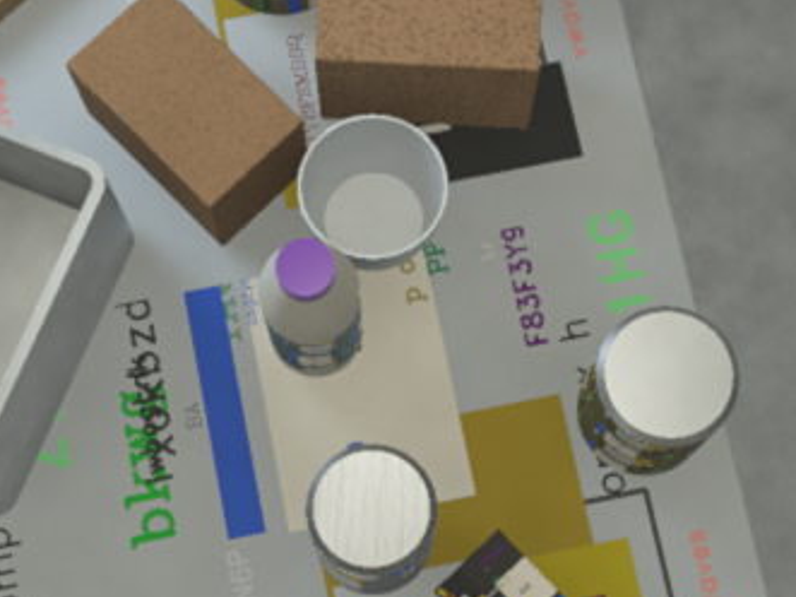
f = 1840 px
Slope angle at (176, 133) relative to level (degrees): 0
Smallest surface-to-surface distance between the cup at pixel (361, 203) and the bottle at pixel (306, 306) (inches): 0.2
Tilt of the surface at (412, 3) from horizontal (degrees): 0
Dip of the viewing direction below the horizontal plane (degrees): 76
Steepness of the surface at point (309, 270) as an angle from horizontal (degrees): 0
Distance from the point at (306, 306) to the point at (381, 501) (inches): 4.2
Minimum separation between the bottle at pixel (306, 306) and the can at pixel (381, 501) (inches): 2.5
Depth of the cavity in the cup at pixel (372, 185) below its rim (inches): 2.6
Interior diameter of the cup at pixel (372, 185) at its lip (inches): 3.1
